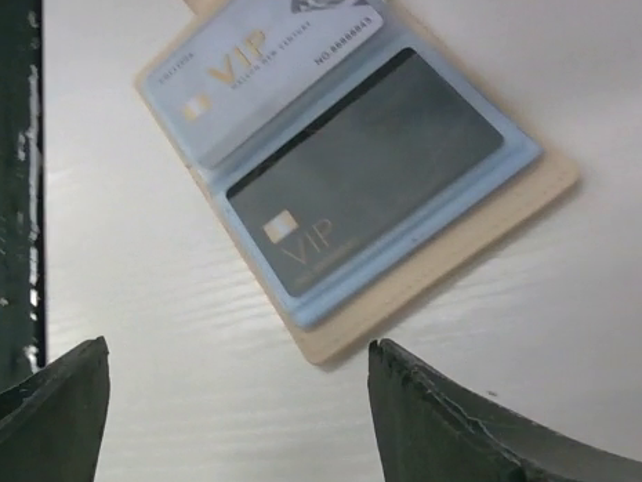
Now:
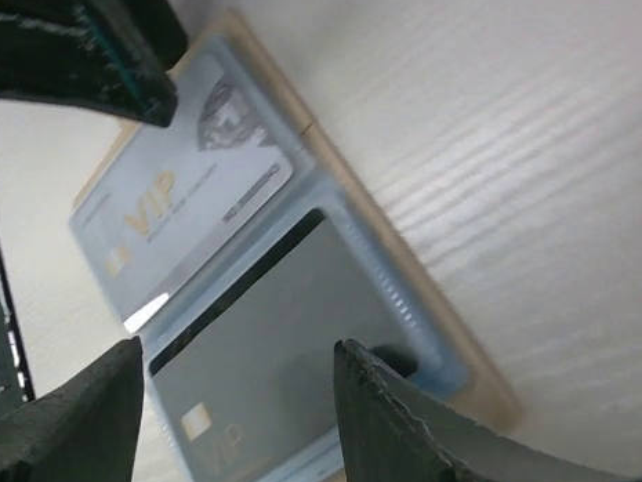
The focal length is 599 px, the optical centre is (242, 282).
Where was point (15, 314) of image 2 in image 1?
[45, 229]
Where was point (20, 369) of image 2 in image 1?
[35, 287]
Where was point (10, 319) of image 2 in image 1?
[37, 236]
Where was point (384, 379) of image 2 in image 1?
on the gripper
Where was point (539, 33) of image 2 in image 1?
out of view
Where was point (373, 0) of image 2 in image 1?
[510, 68]
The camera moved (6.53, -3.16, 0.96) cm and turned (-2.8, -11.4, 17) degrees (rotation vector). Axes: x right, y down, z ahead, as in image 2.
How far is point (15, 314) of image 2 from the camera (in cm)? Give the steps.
Same point in image 1: (45, 229)
Lens distortion: small
Corrected for the turn = (45, 229) rotated by (2.8, 11.4, -17) degrees = (158, 243)
Disparity in x = 158 - 15 = 143 px
Pixels from centre = 158 - 242 = -84 px
Depth = (focal length * move right - pixels from centre * move ahead) / disparity = (599 * 6.53 - (-84) * 0.96) / 143 = (3911.47 - (-80.64)) / 143 = 3992.11 / 143 = 27.9 cm
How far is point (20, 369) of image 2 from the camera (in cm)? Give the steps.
Same point in image 1: (35, 287)
Lens distortion: small
Corrected for the turn = (35, 287) rotated by (2.8, 11.4, -17) degrees = (166, 299)
Disparity in x = 166 - 20 = 146 px
Pixels from centre = 166 - 242 = -76 px
Depth = (focal length * move right - pixels from centre * move ahead) / disparity = (599 * 6.53 - (-76) * 0.96) / 146 = (3911.47 - (-72.96)) / 146 = 3984.43 / 146 = 27.3 cm
